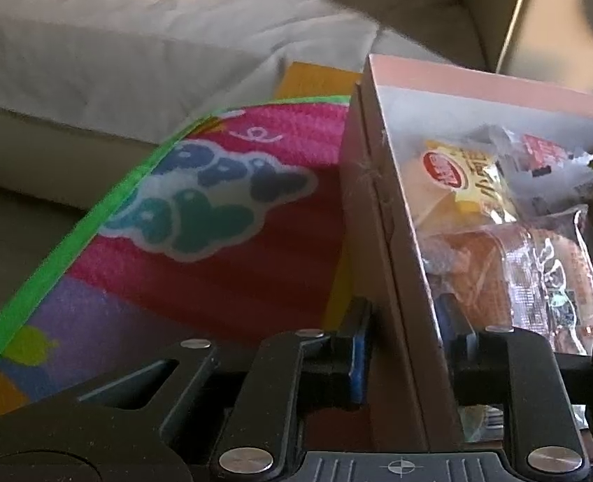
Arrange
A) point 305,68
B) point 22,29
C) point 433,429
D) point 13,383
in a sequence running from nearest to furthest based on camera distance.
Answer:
point 433,429
point 13,383
point 305,68
point 22,29

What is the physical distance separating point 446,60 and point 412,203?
1.719 feet

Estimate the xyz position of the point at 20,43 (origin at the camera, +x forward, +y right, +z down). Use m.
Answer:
(0.675, -0.432, -0.276)

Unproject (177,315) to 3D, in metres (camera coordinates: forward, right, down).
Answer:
(0.192, -0.045, 0.028)

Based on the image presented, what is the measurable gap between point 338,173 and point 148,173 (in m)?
0.097

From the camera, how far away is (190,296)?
0.200 meters

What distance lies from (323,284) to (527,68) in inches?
21.33

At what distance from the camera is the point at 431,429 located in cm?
10.6

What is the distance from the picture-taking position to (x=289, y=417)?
0.240 feet

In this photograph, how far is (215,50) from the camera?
25.08 inches

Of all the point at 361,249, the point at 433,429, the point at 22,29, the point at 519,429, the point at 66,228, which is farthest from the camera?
the point at 66,228

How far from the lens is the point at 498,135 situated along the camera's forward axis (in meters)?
0.237

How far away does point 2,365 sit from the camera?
0.156 m

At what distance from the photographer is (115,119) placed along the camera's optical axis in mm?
726

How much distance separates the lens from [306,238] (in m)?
0.232

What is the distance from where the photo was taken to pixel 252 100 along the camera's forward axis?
2.199ft

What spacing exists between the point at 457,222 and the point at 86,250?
5.87 inches

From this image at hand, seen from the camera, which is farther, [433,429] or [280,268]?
[280,268]

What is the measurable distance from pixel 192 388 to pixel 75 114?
0.754m

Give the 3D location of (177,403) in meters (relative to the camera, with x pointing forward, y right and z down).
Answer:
(0.079, -0.019, 0.026)

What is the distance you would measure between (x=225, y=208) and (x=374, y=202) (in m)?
0.088

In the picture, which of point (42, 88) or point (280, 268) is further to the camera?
point (42, 88)

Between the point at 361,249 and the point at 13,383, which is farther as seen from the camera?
the point at 361,249
